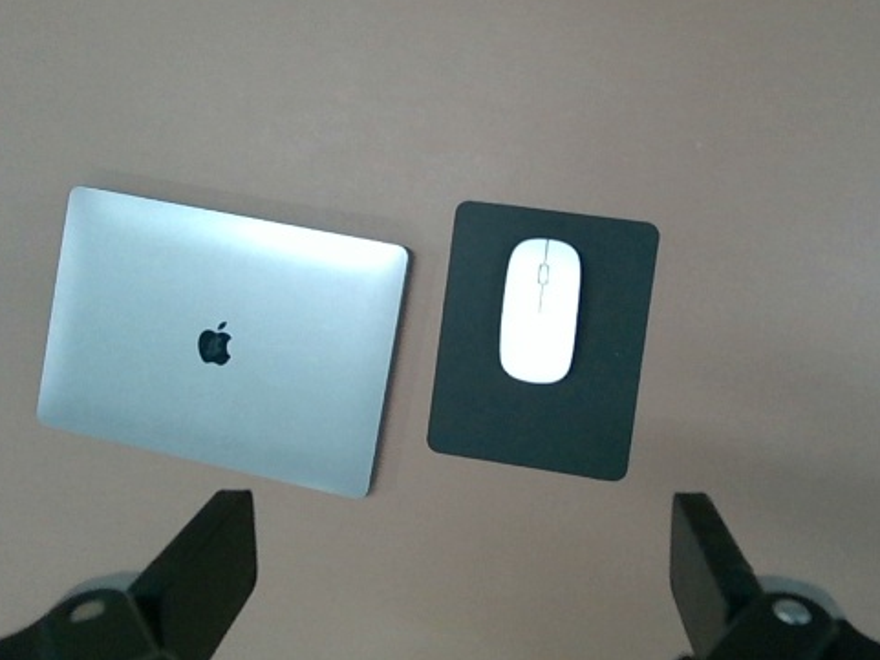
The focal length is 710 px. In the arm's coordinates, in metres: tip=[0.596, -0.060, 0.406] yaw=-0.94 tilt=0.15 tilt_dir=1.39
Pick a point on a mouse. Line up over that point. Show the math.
Mouse: at (544, 276)
Going straight down, the gripper lands at: (547, 350)
Gap right in the picture ~ -0.001 m
Gap up in the picture ~ 0.058 m
Picture right, in the arm's axes = (cos(yaw), sin(yaw)) = (cos(-0.94), sin(-0.94)) = (0.590, -0.808)
Picture up, in the arm's axes = (-sin(yaw), cos(yaw)) = (0.808, 0.590)
Move = gap right * picture right + gap up * picture up = -0.001 * (0.590, -0.808) + 0.058 * (0.808, 0.590) = (0.046, 0.035) m
Goal = tip + move = (0.596, -0.060) + (0.046, 0.035) = (0.642, -0.025) m
Distance to move = sqrt(0.046**2 + 0.035**2) = 0.058 m
Lined up already (within 0.02 m)? 0.058 >= 0.02, so no
